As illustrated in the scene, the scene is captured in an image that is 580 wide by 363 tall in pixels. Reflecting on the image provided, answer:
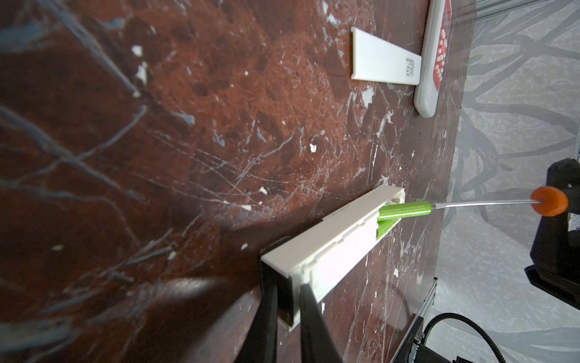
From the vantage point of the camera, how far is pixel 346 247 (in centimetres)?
11.8

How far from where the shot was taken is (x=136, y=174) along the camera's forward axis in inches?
2.47

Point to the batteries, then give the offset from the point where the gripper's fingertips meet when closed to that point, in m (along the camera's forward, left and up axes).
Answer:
(405, 209), offset (0.067, -0.093, 0.029)

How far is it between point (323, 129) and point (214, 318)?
0.357 feet

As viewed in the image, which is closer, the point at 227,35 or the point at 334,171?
the point at 227,35

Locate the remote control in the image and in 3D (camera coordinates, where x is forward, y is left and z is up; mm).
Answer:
(329, 251), at (106, -21, -34)

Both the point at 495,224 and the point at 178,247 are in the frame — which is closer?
the point at 178,247

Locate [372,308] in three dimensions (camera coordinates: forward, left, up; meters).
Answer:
(0.235, -0.097, -0.138)

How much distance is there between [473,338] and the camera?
56.7cm

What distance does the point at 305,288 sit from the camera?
0.289ft

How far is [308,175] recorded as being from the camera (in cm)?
12.2

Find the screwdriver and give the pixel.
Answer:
(550, 206)

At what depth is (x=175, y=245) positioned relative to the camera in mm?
74

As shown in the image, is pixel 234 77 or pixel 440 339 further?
pixel 440 339

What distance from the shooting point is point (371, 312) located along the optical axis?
9.23 inches

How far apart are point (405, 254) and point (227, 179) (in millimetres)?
326

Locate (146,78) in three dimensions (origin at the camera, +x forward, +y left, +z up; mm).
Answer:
(62, 43, 29)

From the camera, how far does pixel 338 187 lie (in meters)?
0.15

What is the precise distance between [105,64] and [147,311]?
0.238ft
